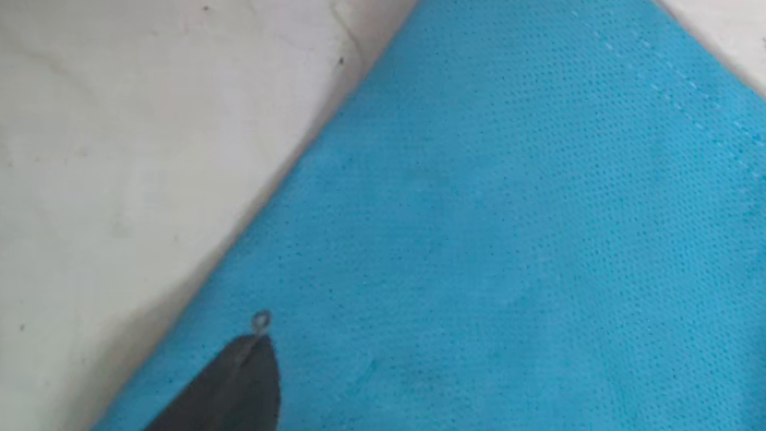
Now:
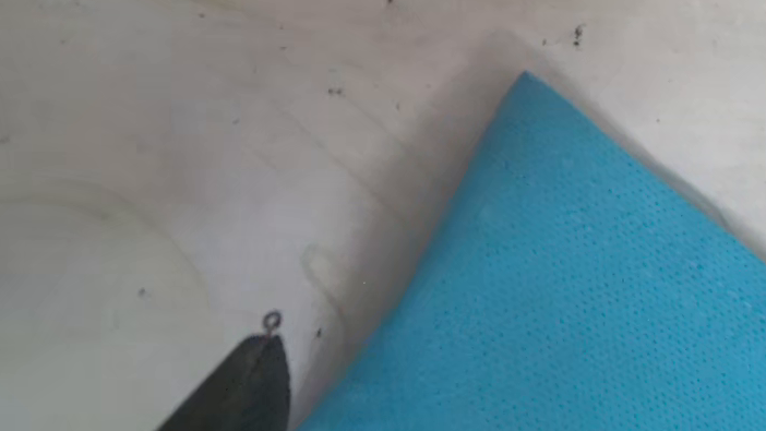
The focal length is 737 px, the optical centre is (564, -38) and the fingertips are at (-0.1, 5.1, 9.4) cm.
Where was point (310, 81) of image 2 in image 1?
out of view
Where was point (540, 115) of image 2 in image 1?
out of view
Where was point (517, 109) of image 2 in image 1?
out of view
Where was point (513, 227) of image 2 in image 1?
out of view
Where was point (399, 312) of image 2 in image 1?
[405, 40]
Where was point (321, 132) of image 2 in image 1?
out of view
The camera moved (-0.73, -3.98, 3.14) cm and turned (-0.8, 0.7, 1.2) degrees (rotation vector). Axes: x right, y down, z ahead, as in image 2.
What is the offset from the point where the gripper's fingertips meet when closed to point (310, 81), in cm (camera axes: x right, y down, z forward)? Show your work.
Same point in image 1: out of view, so can't triangulate
Depth ≈ 12.5 cm
Right of the camera = (x − centre x) × depth / focal length = (310 − 564) × 12.5 / 737 = -4.3 cm
Down from the camera = (y − centre y) × depth / focal length = (81 − (-38)) × 12.5 / 737 = 2.0 cm
From the fingertips = (right, down, depth) − fingertips = (-4.3, 2.0, 12.5) − (-0.1, 5.1, 9.4) = (-4.2, -3.1, 3.1) cm
Would the fingertips close on that exact spot? no
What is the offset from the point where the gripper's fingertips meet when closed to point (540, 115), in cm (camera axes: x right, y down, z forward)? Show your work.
Same point in image 1: out of view, so can't triangulate
Depth ≈ 13.1 cm
Right of the camera ≈ -0.4 cm
Down from the camera ≈ 2.5 cm
From the fingertips = (right, down, depth) − fingertips = (-0.4, 2.5, 13.1) − (-0.1, 5.1, 9.4) = (-0.3, -2.6, 3.7) cm
Would the fingertips close on that exact spot? no
